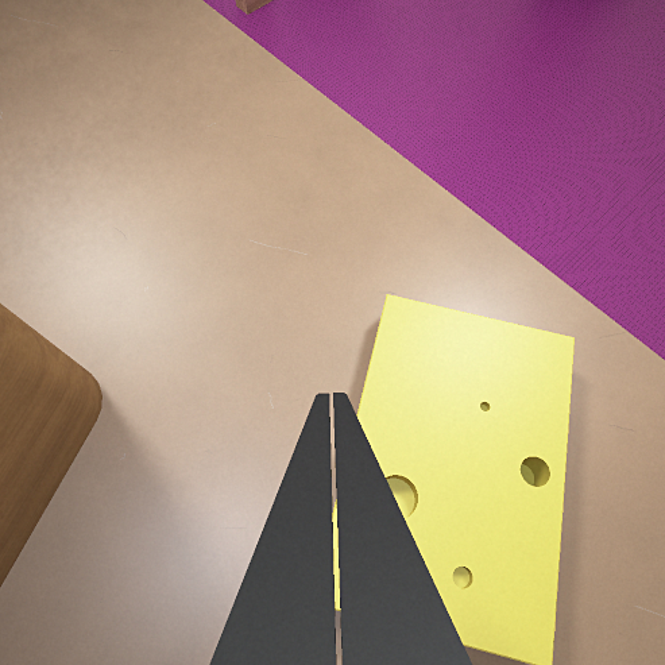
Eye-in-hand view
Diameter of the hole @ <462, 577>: 0.7 centimeters
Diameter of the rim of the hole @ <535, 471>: 1.1 centimeters
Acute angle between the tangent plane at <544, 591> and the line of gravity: 90°
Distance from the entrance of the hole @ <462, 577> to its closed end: 0.5 centimeters
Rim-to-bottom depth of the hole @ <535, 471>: 1.6 centimeters
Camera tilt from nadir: 25°
